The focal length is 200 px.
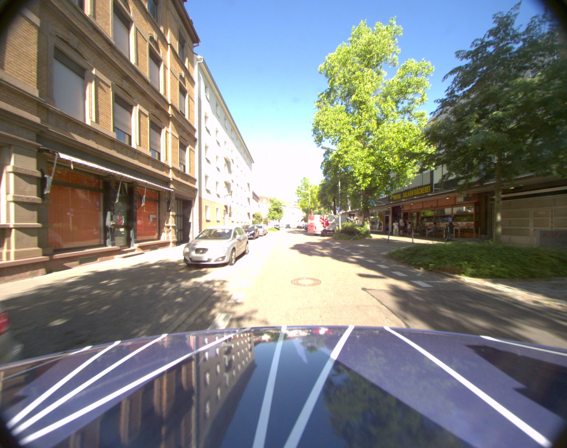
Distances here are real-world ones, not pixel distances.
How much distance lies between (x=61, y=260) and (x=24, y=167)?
2.90 metres

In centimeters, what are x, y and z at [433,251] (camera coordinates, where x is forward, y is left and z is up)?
(697, -520, -90)

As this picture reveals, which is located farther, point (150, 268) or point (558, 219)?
point (558, 219)

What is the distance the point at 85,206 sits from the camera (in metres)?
7.88

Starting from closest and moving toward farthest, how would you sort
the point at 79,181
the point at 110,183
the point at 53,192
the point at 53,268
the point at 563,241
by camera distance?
the point at 53,268
the point at 53,192
the point at 79,181
the point at 110,183
the point at 563,241

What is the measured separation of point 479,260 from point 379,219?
2690 centimetres

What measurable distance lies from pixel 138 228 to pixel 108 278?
17.6 ft

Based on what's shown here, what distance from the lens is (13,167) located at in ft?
17.6

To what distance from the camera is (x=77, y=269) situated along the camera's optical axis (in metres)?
6.99

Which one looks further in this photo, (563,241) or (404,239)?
(404,239)

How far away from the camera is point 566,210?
33.1 feet

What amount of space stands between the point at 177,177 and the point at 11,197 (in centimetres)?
840

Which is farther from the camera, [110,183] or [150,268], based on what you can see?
[110,183]

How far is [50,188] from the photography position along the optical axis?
6322 millimetres

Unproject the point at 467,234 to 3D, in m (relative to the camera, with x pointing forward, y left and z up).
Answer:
(15.21, -13.99, -0.64)

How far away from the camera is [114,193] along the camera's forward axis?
27.4 ft

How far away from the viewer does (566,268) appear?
17.3 ft

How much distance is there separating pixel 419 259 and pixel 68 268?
12079 mm

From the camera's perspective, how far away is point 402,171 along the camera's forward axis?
14.0 m

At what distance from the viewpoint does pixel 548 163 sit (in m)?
6.78

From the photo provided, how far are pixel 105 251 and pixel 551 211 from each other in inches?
861

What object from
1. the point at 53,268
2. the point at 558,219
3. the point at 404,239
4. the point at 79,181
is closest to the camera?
the point at 53,268

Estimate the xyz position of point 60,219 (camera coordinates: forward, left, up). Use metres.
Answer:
(7.02, 7.90, 0.24)
